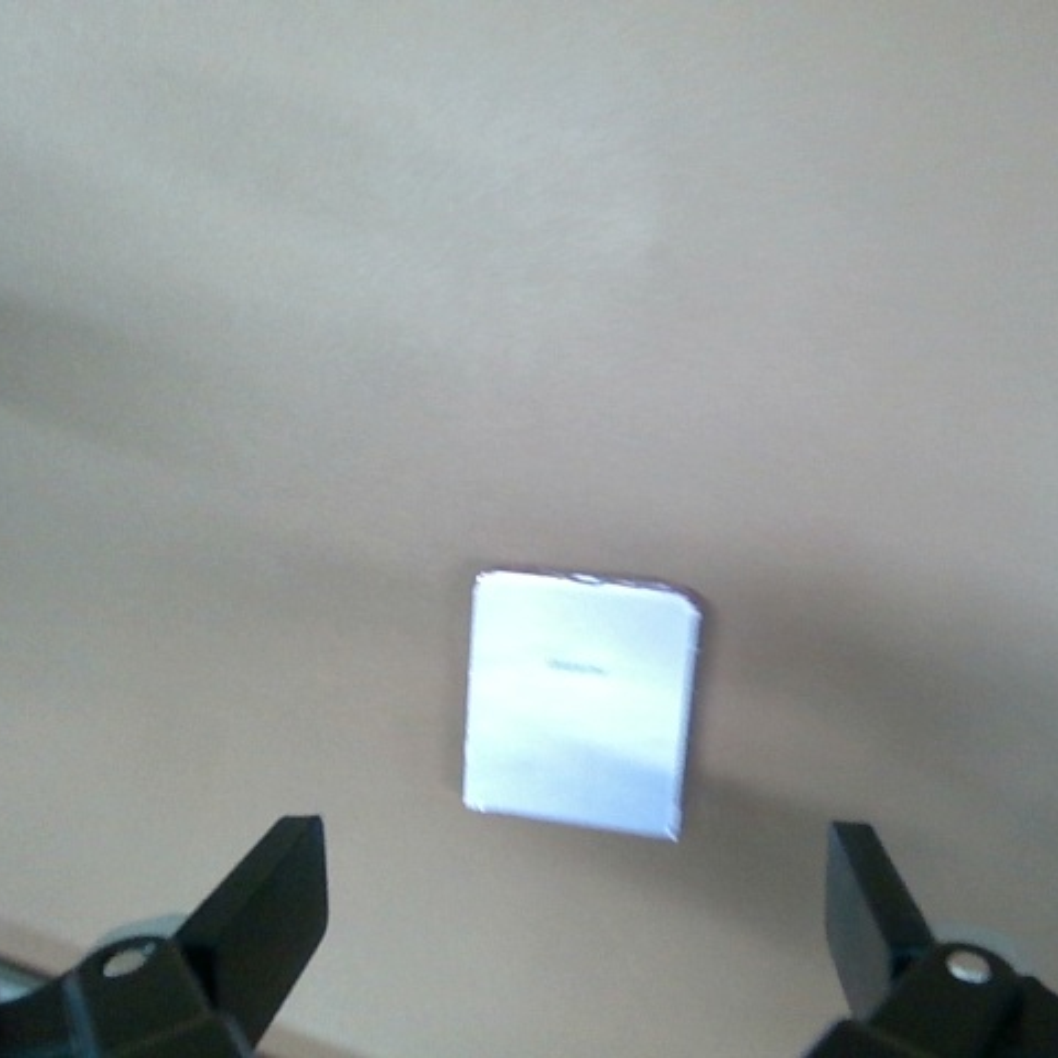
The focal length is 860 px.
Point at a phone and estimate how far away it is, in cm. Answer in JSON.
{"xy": [583, 660], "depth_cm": 28.2}
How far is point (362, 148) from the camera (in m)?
0.280
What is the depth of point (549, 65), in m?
0.271
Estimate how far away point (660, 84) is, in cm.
26.9
